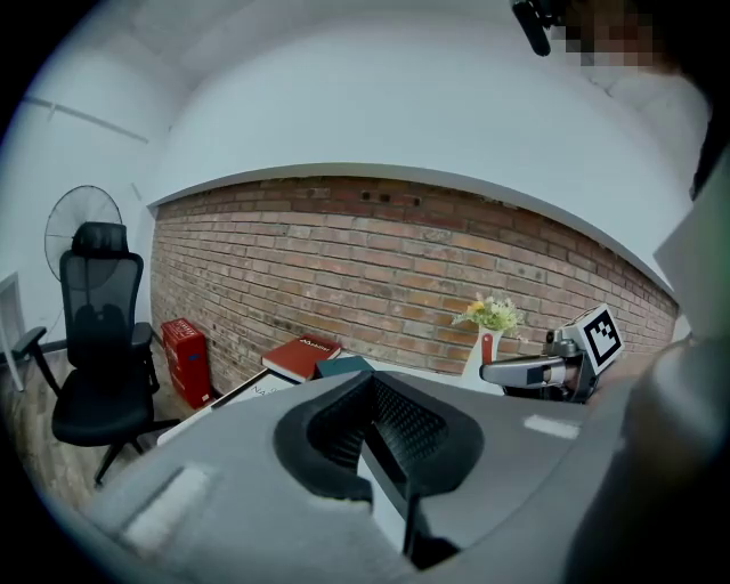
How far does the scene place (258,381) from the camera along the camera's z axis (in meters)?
0.38

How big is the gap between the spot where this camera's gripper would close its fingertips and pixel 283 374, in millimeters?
452

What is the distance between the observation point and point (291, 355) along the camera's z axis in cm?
51.4

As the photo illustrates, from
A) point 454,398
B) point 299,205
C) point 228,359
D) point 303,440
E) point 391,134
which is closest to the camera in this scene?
point 303,440

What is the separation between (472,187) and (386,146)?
313 mm

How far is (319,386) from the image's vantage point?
0.08 m

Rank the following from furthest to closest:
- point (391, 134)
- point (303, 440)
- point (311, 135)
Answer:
point (311, 135) → point (391, 134) → point (303, 440)

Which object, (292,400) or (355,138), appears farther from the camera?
(355,138)

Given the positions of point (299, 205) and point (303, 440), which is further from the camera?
point (299, 205)

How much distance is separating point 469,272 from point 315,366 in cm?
59.9

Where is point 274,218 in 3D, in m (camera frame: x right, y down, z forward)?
(-0.426, -0.327, 0.709)

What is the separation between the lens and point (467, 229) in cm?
56.0

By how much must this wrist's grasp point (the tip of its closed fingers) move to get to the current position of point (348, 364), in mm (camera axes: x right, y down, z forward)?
(-61, 166, 364)

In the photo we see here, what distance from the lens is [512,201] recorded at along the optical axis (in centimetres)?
45.3

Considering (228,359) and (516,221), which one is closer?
(516,221)

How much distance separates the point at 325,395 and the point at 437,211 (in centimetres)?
66.7

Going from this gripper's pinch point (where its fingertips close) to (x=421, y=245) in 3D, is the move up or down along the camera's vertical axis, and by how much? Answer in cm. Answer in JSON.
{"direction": "up", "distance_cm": 21.0}

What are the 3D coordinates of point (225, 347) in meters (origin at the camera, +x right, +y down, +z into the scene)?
(-0.846, 0.351, 0.833)

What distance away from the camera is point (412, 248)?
60.4 cm

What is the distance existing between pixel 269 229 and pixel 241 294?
0.37m

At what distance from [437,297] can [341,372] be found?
411 millimetres

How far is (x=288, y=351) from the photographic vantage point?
0.53 metres

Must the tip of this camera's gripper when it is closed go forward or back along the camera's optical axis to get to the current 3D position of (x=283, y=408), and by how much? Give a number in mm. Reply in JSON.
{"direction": "back", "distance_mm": 51}

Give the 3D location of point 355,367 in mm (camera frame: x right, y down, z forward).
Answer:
(-32, 223, 460)

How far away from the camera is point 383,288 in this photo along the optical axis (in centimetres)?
63.1

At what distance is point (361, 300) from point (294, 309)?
0.979 feet

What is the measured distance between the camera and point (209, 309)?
843 millimetres
